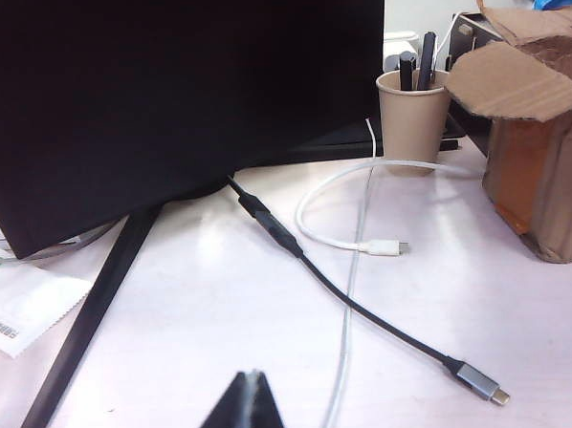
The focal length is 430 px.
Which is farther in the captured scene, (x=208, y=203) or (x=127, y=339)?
(x=208, y=203)

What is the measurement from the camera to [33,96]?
27.6 cm

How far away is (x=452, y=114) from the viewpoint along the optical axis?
55.1cm

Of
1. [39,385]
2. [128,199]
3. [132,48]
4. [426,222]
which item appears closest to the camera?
[39,385]

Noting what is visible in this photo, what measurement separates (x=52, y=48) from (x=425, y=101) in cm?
29.7

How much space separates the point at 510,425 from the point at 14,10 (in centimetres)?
35.5

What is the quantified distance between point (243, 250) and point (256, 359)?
0.12 m

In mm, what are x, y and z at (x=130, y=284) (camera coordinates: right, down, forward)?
(-123, 56, 348)

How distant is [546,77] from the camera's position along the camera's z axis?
0.26 metres

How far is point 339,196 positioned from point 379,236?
0.08m

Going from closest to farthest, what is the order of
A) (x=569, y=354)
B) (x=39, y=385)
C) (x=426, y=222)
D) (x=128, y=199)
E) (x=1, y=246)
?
(x=569, y=354) < (x=39, y=385) < (x=128, y=199) < (x=426, y=222) < (x=1, y=246)

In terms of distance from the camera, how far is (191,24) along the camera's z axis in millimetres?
314

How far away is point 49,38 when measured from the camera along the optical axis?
0.27 metres

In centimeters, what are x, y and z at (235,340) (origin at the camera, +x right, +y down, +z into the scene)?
(-3.3, 8.4, 28.8)

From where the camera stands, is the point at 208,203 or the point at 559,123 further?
the point at 208,203

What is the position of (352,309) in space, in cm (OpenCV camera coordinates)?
(4.6, 6.6, 30.0)

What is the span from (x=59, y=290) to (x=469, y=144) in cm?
43.9

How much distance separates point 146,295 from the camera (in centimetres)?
33.5

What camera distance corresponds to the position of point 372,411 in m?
0.24

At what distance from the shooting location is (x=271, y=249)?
1.206 feet

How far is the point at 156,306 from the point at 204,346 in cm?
5.9

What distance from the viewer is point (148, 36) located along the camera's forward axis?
0.988 feet

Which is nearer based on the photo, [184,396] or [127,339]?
[184,396]
